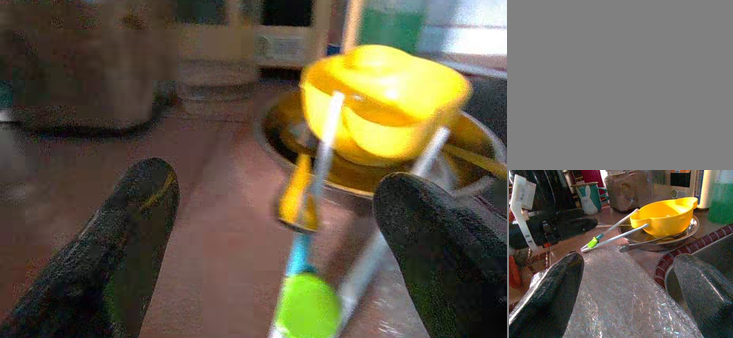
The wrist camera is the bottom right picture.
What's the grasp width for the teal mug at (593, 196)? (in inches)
Around 4.1 inches.
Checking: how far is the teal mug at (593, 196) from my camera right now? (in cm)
Around 48.5 centimetres.
